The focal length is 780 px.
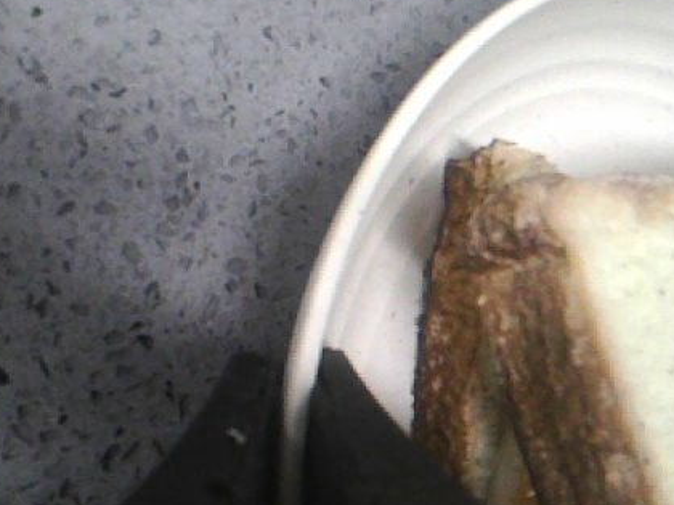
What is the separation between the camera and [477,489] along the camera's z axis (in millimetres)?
125

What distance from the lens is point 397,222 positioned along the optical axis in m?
0.144

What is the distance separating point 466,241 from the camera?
0.134m

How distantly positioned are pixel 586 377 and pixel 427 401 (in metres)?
0.033

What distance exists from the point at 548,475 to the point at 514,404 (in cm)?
1.1

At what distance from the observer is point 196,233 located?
0.417 ft

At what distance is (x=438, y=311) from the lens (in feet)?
0.461

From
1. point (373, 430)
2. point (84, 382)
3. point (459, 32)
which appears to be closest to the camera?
point (373, 430)

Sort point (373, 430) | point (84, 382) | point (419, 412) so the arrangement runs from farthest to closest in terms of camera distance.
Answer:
point (419, 412)
point (84, 382)
point (373, 430)

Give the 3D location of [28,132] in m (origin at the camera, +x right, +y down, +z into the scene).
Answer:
(-0.046, -0.018, 0.114)

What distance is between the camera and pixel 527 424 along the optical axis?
0.117m

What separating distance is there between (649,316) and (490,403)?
2.7 cm

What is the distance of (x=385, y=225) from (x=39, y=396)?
0.214 ft

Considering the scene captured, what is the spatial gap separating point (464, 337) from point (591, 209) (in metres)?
0.030

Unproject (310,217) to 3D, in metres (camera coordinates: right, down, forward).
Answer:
(-0.005, -0.006, 0.139)

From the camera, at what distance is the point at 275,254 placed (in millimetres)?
134

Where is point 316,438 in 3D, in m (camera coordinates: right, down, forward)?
(-0.003, 0.023, 0.101)

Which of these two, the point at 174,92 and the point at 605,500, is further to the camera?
the point at 174,92

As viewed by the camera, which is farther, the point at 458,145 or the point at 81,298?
the point at 458,145

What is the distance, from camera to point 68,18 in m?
0.117

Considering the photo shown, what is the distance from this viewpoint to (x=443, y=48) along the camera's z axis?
0.513ft

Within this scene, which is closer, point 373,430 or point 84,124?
point 373,430

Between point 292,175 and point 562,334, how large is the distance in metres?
0.052
